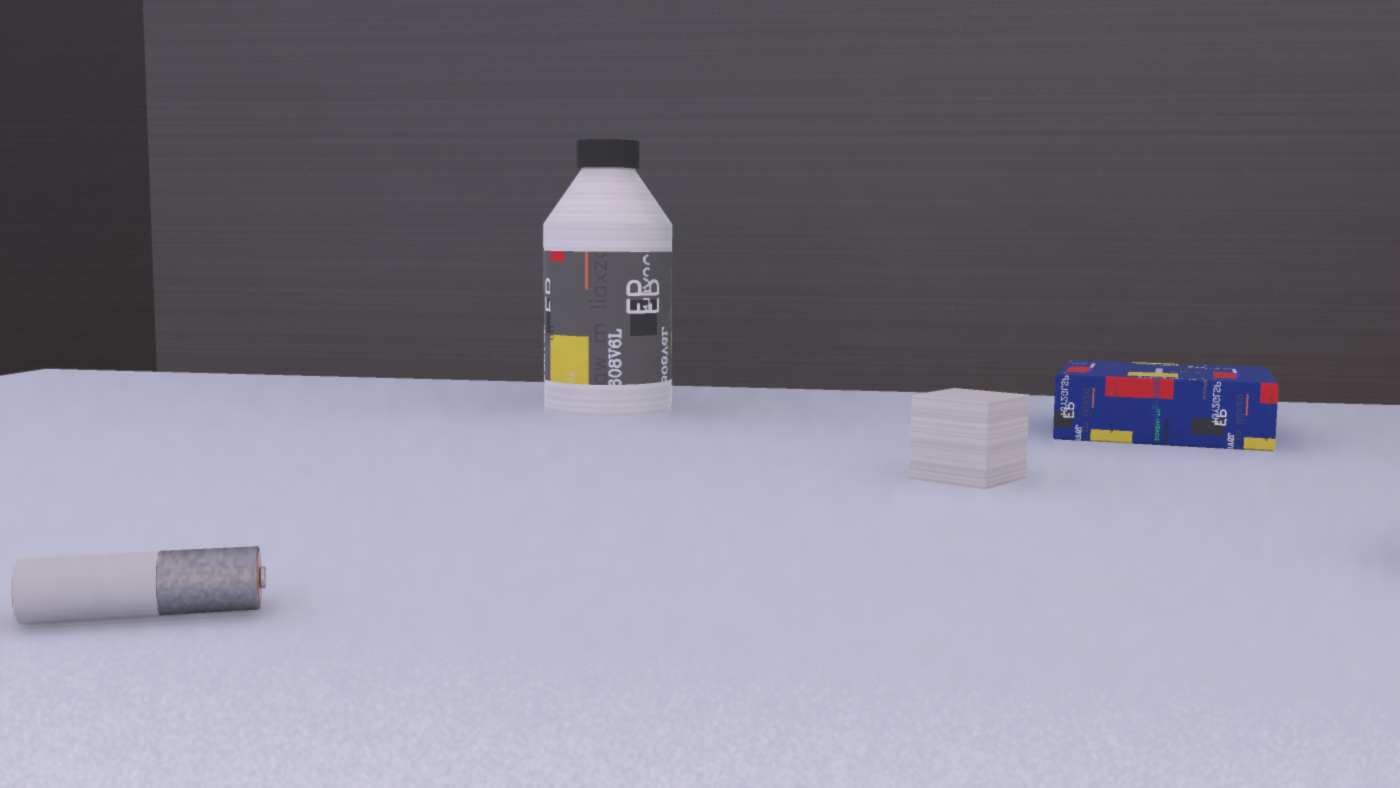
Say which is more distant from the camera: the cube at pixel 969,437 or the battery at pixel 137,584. The cube is more distant.
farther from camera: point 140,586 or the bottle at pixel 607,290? The bottle at pixel 607,290 is the more distant one.
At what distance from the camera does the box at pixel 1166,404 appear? I'd estimate 562 mm.
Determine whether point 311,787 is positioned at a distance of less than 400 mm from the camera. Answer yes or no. Yes
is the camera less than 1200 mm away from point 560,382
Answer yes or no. Yes
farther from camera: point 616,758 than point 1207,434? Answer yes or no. No
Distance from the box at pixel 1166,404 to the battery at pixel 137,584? That's roughly 413 mm.
